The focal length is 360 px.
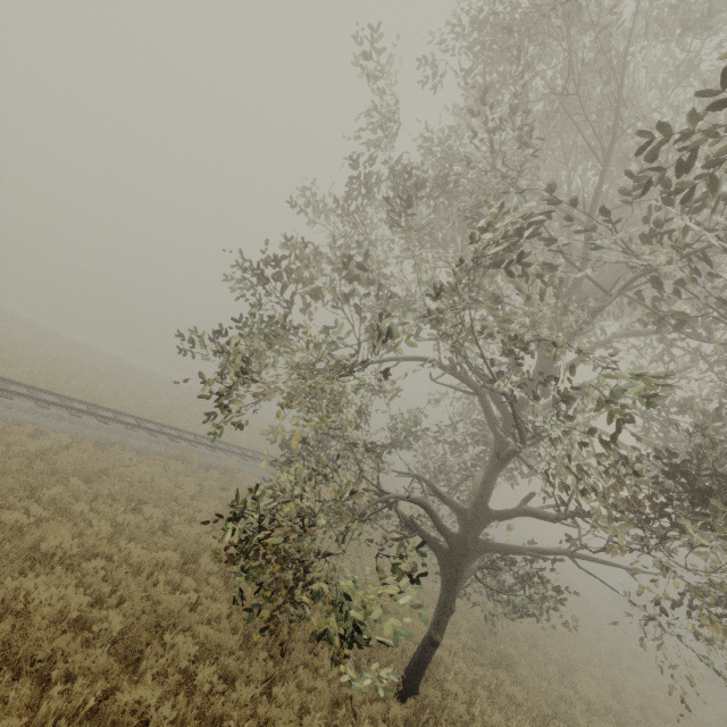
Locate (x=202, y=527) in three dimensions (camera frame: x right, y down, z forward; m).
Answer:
(-4.69, 4.79, 10.60)

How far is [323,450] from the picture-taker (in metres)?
12.7

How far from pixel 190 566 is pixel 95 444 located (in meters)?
7.59

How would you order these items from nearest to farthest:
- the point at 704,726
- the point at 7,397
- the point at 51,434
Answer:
the point at 51,434 → the point at 7,397 → the point at 704,726

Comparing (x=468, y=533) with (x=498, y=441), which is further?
(x=498, y=441)

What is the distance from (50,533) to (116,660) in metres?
2.92

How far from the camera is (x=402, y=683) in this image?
8.28 m

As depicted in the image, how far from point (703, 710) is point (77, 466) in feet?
92.2

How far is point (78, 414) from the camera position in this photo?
1461 cm

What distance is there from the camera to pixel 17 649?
16.6 ft

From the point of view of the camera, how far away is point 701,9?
634 centimetres

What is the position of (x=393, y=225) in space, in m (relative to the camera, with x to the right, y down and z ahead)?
(0.58, -2.65, 6.99)

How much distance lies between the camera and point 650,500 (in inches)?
227

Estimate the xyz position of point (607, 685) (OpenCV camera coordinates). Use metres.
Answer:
(9.19, 12.15, 13.71)

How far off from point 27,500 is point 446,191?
1210cm

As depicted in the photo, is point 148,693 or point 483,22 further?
point 483,22

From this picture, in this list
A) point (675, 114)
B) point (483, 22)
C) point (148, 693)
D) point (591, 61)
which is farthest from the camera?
point (591, 61)

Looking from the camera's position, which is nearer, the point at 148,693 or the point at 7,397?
the point at 148,693

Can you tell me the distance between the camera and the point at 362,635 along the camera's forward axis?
5.86m

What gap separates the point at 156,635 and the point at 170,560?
8.23 ft

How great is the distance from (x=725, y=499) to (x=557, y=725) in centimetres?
928

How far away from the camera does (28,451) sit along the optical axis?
10680 millimetres
